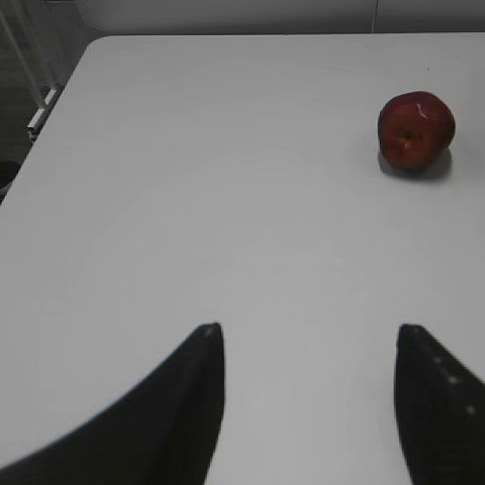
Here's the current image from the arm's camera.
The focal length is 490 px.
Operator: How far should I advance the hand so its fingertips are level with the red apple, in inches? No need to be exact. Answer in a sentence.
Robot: Ignoring sideways offset, the red apple is ahead of the fingertips along the gripper's axis by 14 in.
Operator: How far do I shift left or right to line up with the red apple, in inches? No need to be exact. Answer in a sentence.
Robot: The side offset from the fingertips to the red apple works out to 4 in right.
